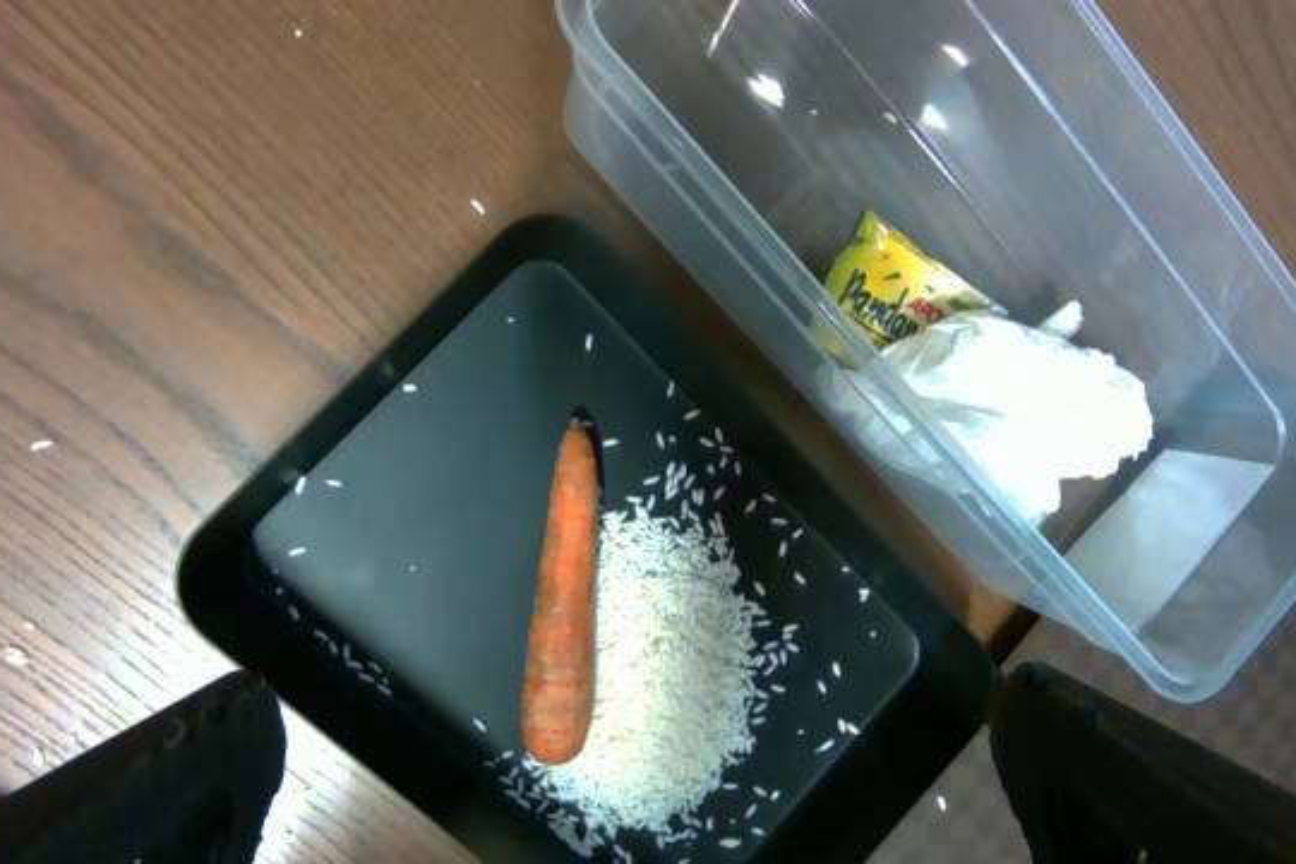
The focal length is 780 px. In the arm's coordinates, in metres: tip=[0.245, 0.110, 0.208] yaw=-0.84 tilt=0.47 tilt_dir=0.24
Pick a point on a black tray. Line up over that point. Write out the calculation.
Black tray: at (366, 574)
Where the gripper would land: (498, 491)
Error right in the image ≈ -0.051 m
Error up in the image ≈ -0.031 m
Image right, in the arm's axes = (cos(yaw), sin(yaw)) = (cos(-0.84), sin(-0.84)) = (0.667, -0.745)
Image up, in the arm's axes = (-sin(yaw), cos(yaw)) = (0.745, 0.667)
Move = error right * image right + error up * image up = -0.051 * (0.667, -0.745) + (-0.031) * (0.745, 0.667) = (-0.057, 0.017) m
Target = tip + move = (0.245, 0.110) + (-0.057, 0.017) = (0.188, 0.127) m
Length of the move = sqrt((-0.057)^2 + 0.017^2) = 0.059 m
Lined up before the move (within 0.02 m)? 0.059 >= 0.02, so no
